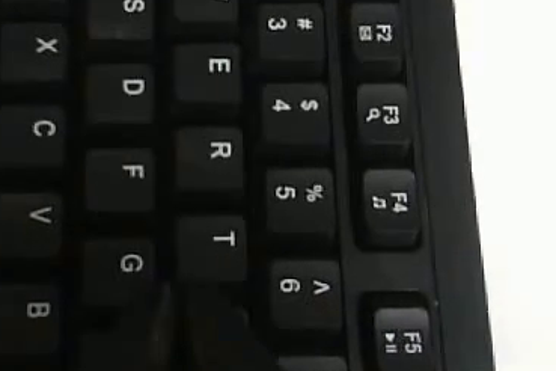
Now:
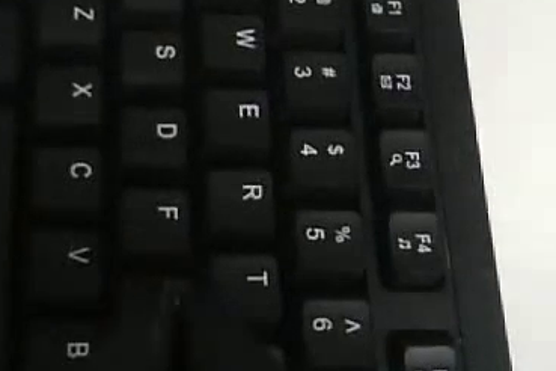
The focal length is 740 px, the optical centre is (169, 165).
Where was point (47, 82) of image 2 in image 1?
[10, 38]
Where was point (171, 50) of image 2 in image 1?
[139, 3]
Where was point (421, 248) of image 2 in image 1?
[396, 207]
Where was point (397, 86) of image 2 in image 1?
[376, 37]
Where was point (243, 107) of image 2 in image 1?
[213, 62]
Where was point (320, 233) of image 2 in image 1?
[290, 191]
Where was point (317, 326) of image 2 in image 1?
[284, 287]
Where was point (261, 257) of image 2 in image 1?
[228, 216]
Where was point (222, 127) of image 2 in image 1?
[190, 82]
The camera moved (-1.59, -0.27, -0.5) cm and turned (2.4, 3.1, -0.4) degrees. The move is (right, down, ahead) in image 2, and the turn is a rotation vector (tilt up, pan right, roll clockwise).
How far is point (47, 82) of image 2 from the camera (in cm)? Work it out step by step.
Same point in image 1: (10, 38)
Lens distortion: small
Corrected for the turn = (10, 38) rotated by (-2.4, -3.1, 0.4) degrees = (-30, 67)
Shift in x = -30 − 47 = -77 px
Pixels from centre = -30 − 169 = -199 px
Depth = (focal length × move right − pixels from centre × move ahead) / shift = (740 × (-1.59) − (-199) × (-0.5)) / (-77) = (-1176.6 − 99.5) / (-77) = -1276.1 / (-77) = 16.6 cm
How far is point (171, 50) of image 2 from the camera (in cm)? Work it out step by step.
Same point in image 1: (139, 3)
Lens distortion: small
Corrected for the turn = (139, 3) rotated by (-2.4, -3.1, 0.4) degrees = (100, 34)
Shift in x = 100 − 171 = -71 px
Pixels from centre = 100 − 169 = -69 px
Depth = (focal length × move right − pixels from centre × move ahead) / shift = (740 × (-1.59) − (-69) × (-0.5)) / (-71) = (-1176.6 − 34.5) / (-71) = -1211.1 / (-71) = 17.1 cm
